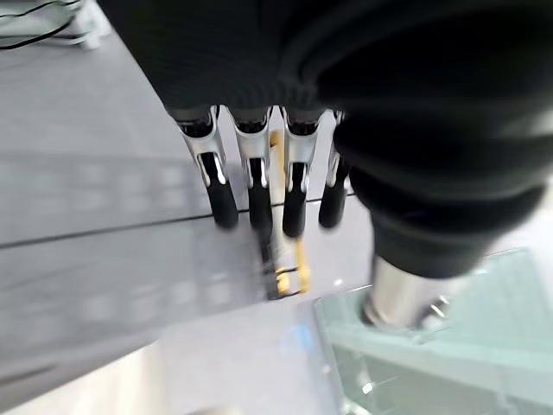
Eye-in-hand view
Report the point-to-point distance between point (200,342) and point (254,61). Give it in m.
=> 0.489
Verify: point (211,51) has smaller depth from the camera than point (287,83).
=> Yes.
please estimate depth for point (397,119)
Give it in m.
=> 0.060
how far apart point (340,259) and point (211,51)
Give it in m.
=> 0.556
